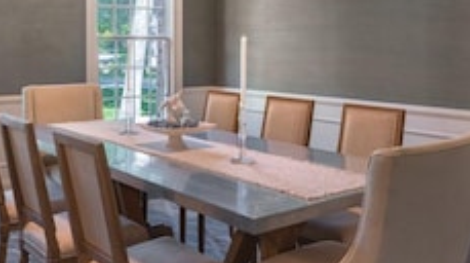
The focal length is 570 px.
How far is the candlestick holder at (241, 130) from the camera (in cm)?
282.1
